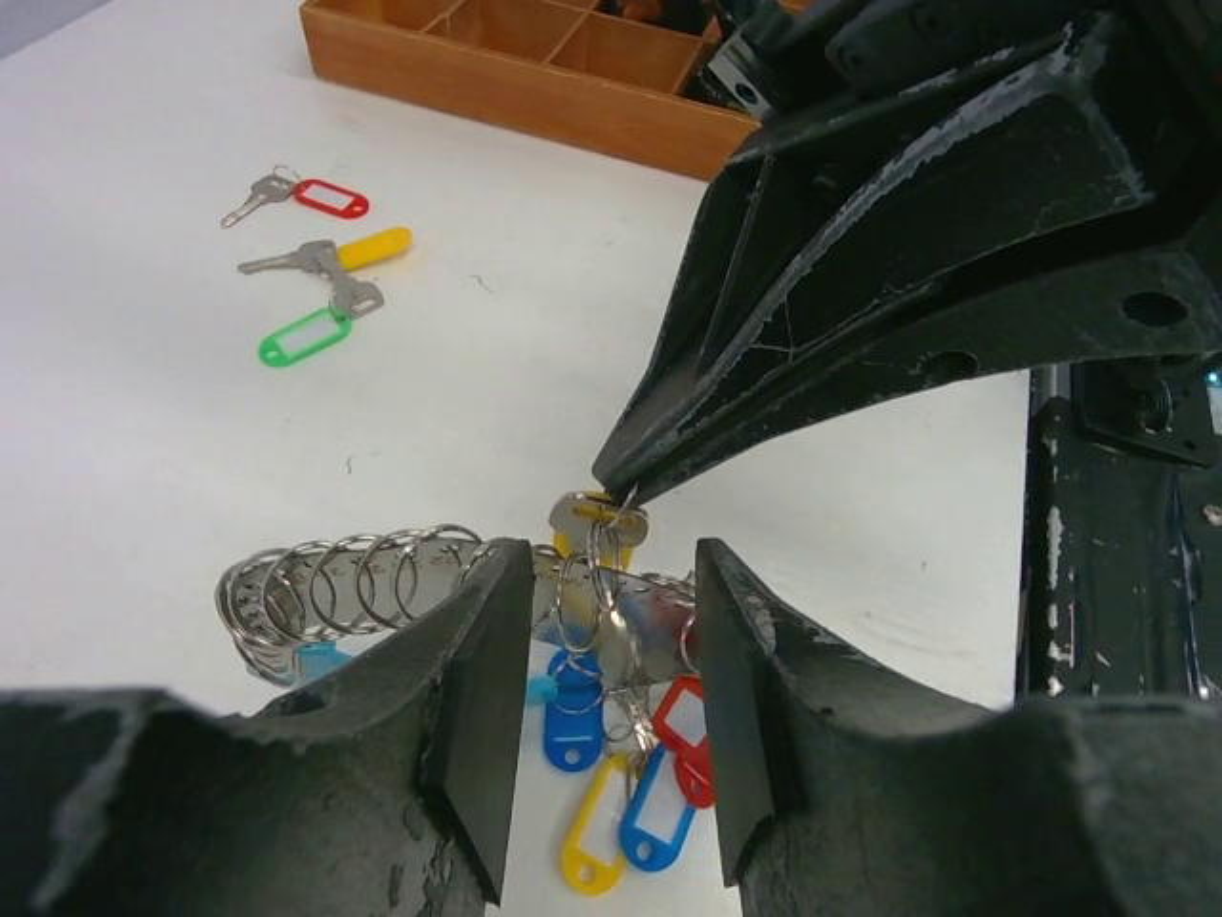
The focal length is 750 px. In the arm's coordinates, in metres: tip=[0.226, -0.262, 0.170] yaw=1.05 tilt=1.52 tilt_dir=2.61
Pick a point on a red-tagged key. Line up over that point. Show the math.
Red-tagged key: at (312, 191)
Spot straight below the gripper: (607, 609)
Offset right in the image ≈ -0.174 m
Offset up in the image ≈ 0.324 m
Image right, in the arm's axes = (cos(yaw), sin(yaw)) = (cos(1.05), sin(1.05)) = (0.498, 0.867)
Image up, in the arm's axes = (-sin(yaw), cos(yaw)) = (-0.867, 0.498)
Move = offset right · image right + offset up · image up = -0.174 · (0.498, 0.867) + 0.324 · (-0.867, 0.498) = (-0.368, 0.010) m
Target = tip + move = (0.226, -0.262) + (-0.368, 0.010) = (-0.142, -0.252) m
Distance to move = √((-0.368)² + 0.010²) = 0.368 m
Lined up already (within 0.02 m)? 0.368 ≥ 0.02, so no
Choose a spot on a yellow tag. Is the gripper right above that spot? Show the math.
Yellow tag: at (592, 858)
Spot straight below the gripper: (607, 609)
Offset right in the image ≈ -0.001 m
Offset up in the image ≈ -0.032 m
Image right, in the arm's axes = (cos(yaw), sin(yaw)) = (cos(1.05), sin(1.05)) = (0.498, 0.867)
Image up, in the arm's axes = (-sin(yaw), cos(yaw)) = (-0.867, 0.498)
Move = offset right · image right + offset up · image up = -0.001 · (0.498, 0.867) + (-0.032) · (-0.867, 0.498) = (0.027, -0.017) m
Target = tip + move = (0.226, -0.262) + (0.027, -0.017) = (0.253, -0.279) m
Distance to move = √(0.027² + (-0.017)²) = 0.032 m
Lined up (within 0.02 m)? 0.032 ≥ 0.02, so no
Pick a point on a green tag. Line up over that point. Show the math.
Green tag: at (325, 325)
Spot straight below the gripper: (607, 609)
Offset right in the image ≈ -0.142 m
Offset up in the image ≈ 0.212 m
Image right, in the arm's axes = (cos(yaw), sin(yaw)) = (cos(1.05), sin(1.05)) = (0.498, 0.867)
Image up, in the arm's axes = (-sin(yaw), cos(yaw)) = (-0.867, 0.498)
Move = offset right · image right + offset up · image up = -0.142 · (0.498, 0.867) + 0.212 · (-0.867, 0.498) = (-0.255, -0.018) m
Target = tip + move = (0.226, -0.262) + (-0.255, -0.018) = (-0.029, -0.280) m
Distance to move = √((-0.255)² + (-0.018)²) = 0.256 m
Lined up already (within 0.02 m)? 0.256 ≥ 0.02, so no
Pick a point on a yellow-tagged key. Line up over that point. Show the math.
Yellow-tagged key: at (371, 249)
Spot straight below the gripper: (607, 609)
Offset right in the image ≈ -0.128 m
Offset up in the image ≈ 0.268 m
Image right, in the arm's axes = (cos(yaw), sin(yaw)) = (cos(1.05), sin(1.05)) = (0.498, 0.867)
Image up, in the arm's axes = (-sin(yaw), cos(yaw)) = (-0.867, 0.498)
Move = offset right · image right + offset up · image up = -0.128 · (0.498, 0.867) + 0.268 · (-0.867, 0.498) = (-0.296, 0.022) m
Target = tip + move = (0.226, -0.262) + (-0.296, 0.022) = (-0.070, -0.240) m
Distance to move = √((-0.296)² + 0.022²) = 0.297 m
Lined up already (within 0.02 m)? 0.297 ≥ 0.02, so no
